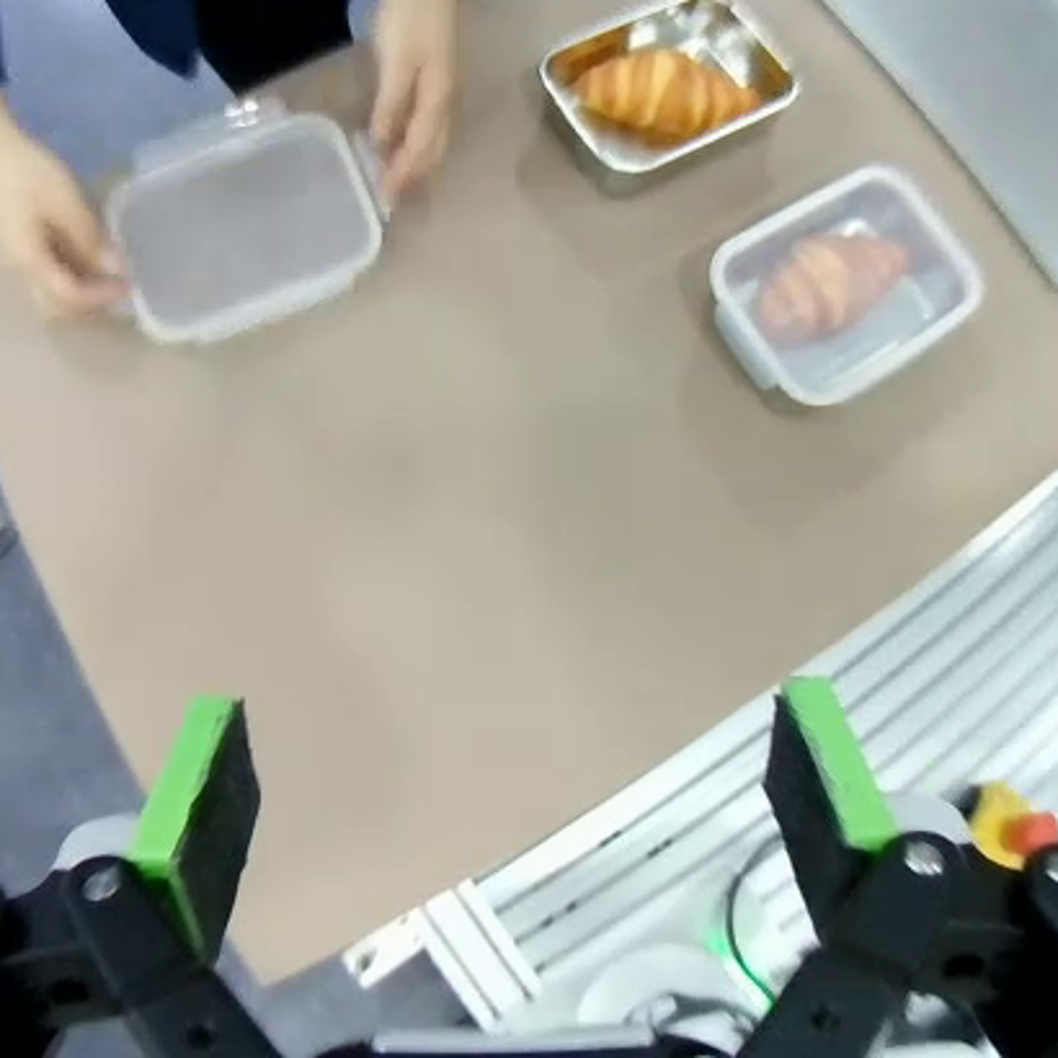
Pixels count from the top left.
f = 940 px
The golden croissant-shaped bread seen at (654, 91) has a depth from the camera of 67.5 centimeters.
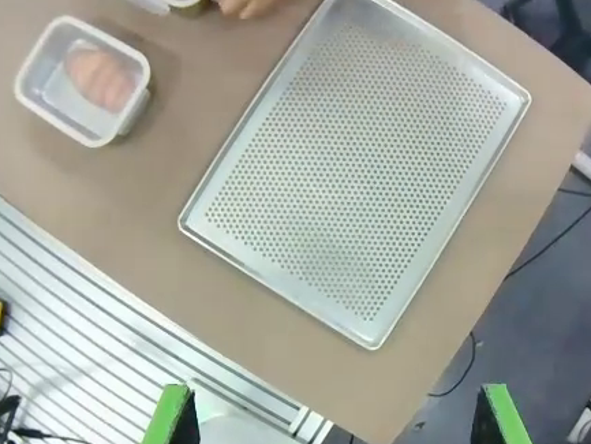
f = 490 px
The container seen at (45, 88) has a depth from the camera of 59.6 centimeters.
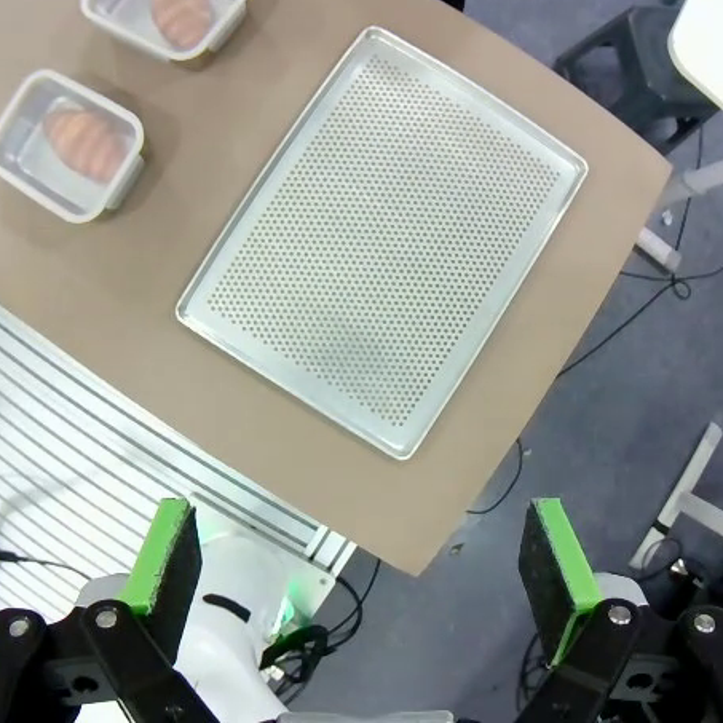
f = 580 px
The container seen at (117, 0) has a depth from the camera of 58.8 centimeters.
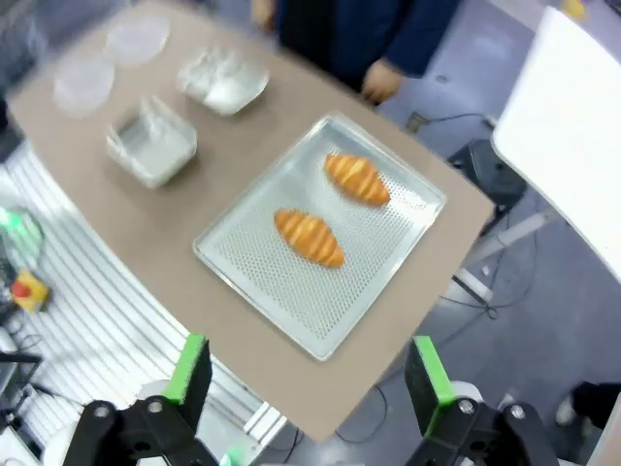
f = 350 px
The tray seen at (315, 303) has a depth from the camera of 60.3 centimeters.
